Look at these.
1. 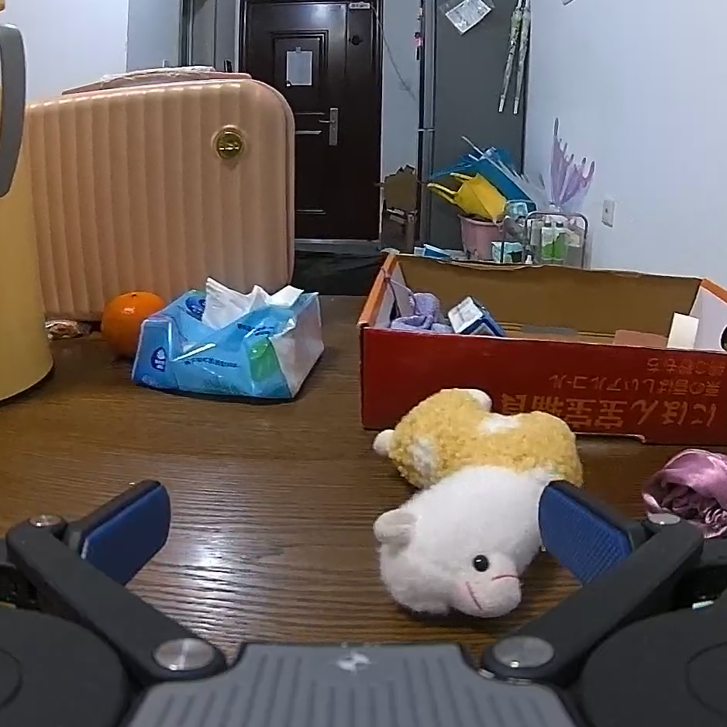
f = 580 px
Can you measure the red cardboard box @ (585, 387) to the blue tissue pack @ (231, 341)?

About 243 millimetres.

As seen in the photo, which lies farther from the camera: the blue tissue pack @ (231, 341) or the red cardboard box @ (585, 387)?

The blue tissue pack.

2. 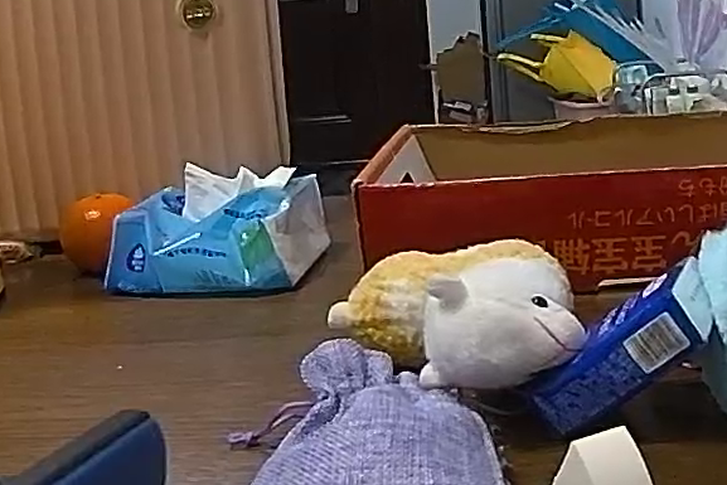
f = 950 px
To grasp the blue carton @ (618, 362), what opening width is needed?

About 30 millimetres.

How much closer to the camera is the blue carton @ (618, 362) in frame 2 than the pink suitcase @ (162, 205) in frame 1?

155 millimetres.

